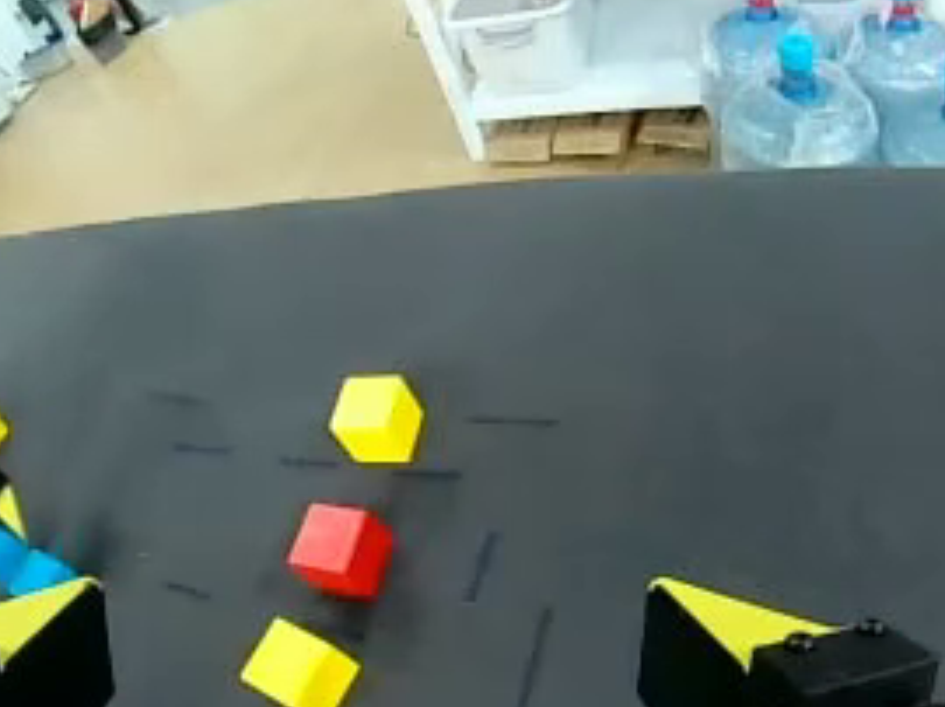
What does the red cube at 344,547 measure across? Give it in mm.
39
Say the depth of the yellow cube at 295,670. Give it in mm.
266
